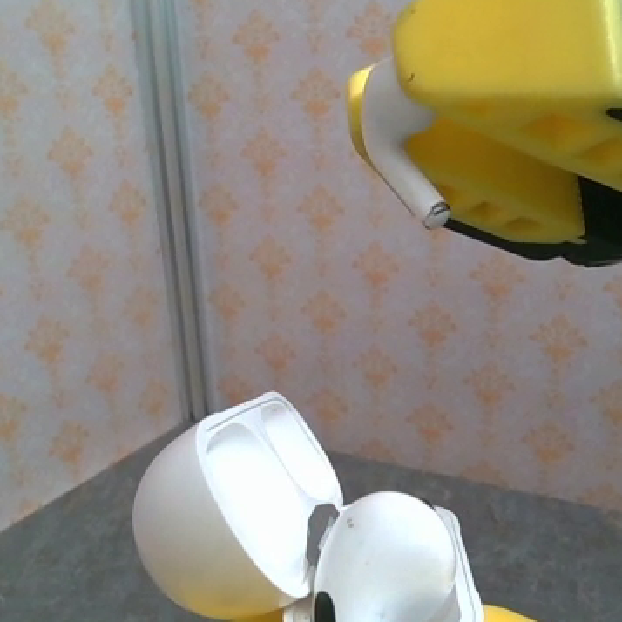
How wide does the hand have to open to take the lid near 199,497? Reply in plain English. Probably around 0.020 metres.
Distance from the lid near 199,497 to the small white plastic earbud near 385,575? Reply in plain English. My estimate is 0.020 metres.
